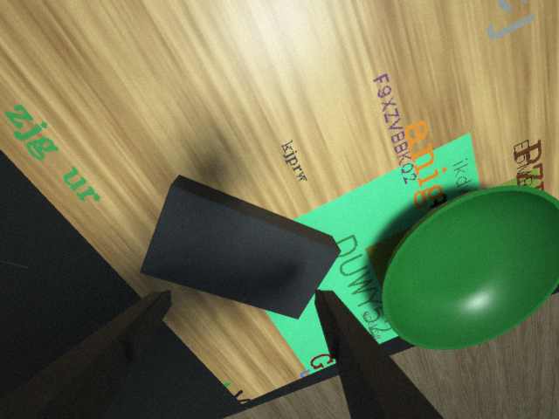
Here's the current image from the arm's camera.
Please report the distance between the lens and the bowl at (473, 268). Answer in m. Reply in plain English.
=> Seen from the camera, the bowl at (473, 268) lies at a depth of 0.199 metres.
Please report the distance between the lens and the box at (238, 250). Answer in m. Reply in plain English.
=> Seen from the camera, the box at (238, 250) lies at a depth of 0.154 metres.
Please report the distance between the lens and the point at (251, 377). Answer in m. Reply in plain English.
=> Seen from the camera, the point at (251, 377) lies at a depth of 0.226 metres.
Please report the distance between the lens and the point at (507, 151). Answer in m. Reply in plain English.
=> Seen from the camera, the point at (507, 151) lies at a depth of 0.170 metres.
Please report the distance between the lens and the point at (550, 154). Answer in m. Reply in plain English.
=> Seen from the camera, the point at (550, 154) lies at a depth of 0.174 metres.
